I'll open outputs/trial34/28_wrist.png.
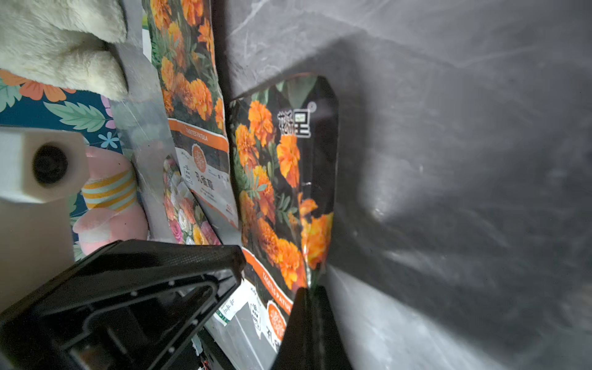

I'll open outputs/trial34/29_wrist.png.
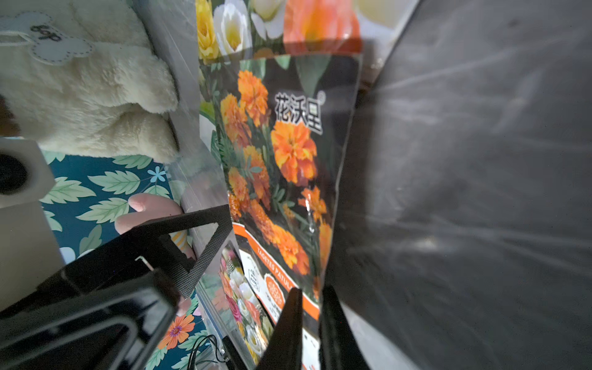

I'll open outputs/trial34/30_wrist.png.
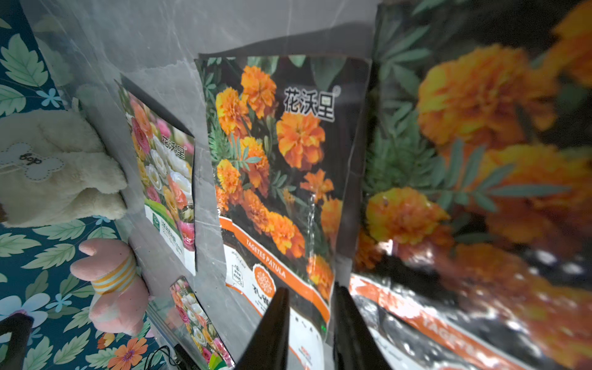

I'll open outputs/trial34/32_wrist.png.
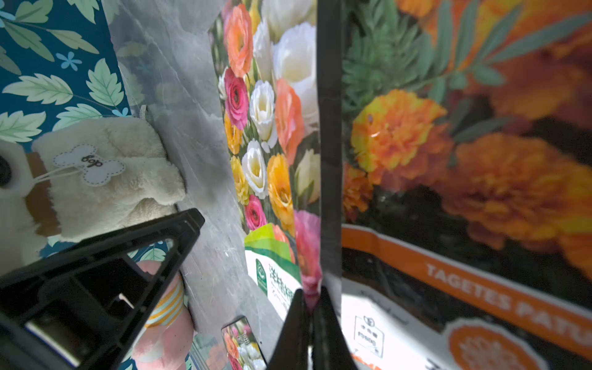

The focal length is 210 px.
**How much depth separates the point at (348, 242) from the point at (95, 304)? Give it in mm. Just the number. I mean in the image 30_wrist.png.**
289

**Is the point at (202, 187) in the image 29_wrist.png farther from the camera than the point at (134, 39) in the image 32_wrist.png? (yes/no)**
No

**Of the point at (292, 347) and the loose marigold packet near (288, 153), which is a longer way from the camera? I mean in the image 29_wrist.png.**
loose marigold packet near (288, 153)

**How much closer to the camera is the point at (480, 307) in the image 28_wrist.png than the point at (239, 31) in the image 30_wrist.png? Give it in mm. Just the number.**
28

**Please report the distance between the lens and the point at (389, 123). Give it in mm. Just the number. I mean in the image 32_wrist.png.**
71

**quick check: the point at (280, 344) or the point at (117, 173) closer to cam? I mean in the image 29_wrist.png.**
point at (280, 344)

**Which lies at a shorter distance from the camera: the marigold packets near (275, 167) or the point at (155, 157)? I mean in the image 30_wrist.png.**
marigold packets near (275, 167)

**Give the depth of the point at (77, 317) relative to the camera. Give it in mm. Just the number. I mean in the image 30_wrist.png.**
490

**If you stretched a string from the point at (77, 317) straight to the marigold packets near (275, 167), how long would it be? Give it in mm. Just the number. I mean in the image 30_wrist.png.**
713

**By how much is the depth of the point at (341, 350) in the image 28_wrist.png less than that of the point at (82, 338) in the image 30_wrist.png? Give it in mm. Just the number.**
444

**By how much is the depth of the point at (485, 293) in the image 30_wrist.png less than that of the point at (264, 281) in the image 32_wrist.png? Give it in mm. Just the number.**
79

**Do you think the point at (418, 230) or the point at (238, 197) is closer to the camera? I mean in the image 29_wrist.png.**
point at (418, 230)

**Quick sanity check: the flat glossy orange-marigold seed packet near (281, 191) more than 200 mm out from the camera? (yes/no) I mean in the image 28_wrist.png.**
No

